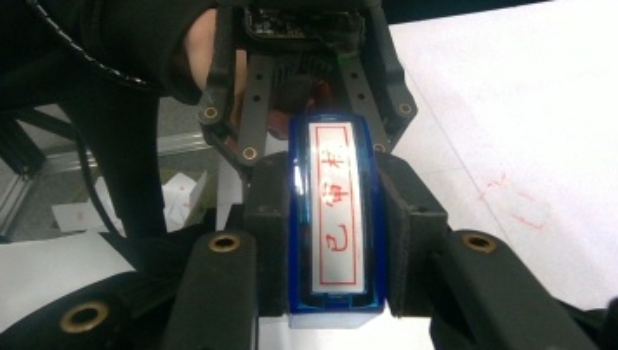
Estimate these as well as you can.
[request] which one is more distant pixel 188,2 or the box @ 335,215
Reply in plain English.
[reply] Ranking pixel 188,2 and the box @ 335,215 by depth, the farther comes out as pixel 188,2.
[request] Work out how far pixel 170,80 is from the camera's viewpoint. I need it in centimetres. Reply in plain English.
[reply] In camera coordinates, pixel 170,80 has a depth of 24.0 cm.
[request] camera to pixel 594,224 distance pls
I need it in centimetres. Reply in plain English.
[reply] Pixel 594,224 sits 26.3 cm from the camera.
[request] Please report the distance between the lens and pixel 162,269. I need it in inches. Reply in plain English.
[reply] Pixel 162,269 has a depth from the camera of 12.4 in.
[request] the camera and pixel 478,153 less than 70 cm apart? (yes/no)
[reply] yes
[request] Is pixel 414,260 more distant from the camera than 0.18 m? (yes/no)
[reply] no
